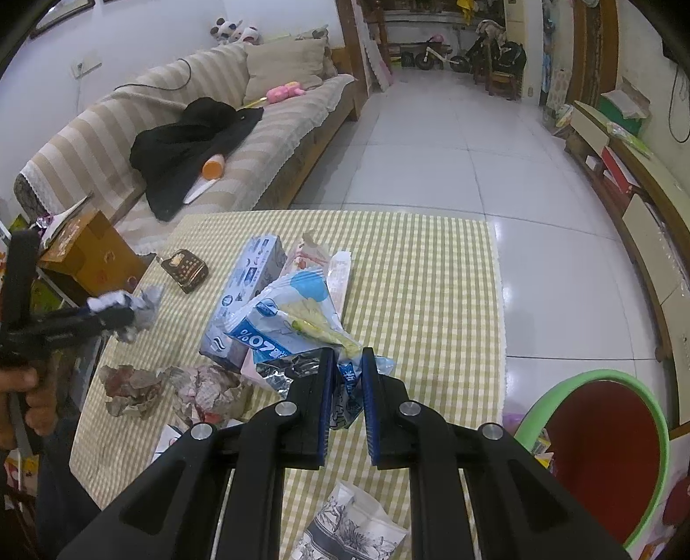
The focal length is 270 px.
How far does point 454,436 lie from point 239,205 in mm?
687

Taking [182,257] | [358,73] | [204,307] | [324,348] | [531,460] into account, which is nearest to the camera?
[531,460]

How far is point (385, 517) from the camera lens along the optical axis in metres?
0.154

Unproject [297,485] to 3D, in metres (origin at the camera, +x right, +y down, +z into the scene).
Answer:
(-0.041, 0.176, 0.182)

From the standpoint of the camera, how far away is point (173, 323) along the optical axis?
31.0 cm

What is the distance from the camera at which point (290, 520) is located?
160mm

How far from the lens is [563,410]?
159 millimetres

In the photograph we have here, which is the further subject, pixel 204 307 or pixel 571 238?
pixel 571 238

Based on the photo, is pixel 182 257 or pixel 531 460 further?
pixel 182 257

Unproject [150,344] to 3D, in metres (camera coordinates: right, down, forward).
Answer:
(-0.270, 0.086, 0.296)

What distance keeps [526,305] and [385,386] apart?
0.829 meters

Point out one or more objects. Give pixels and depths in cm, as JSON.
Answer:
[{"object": "blue snack wrapper", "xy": [291, 320], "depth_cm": 12.0}]

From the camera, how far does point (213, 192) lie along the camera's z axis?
0.617 meters

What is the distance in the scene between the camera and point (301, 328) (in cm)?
12.0

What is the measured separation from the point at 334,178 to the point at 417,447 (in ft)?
4.342

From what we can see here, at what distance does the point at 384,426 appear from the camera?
72 mm

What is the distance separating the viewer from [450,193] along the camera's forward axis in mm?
1073

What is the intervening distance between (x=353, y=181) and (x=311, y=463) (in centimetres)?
127.2
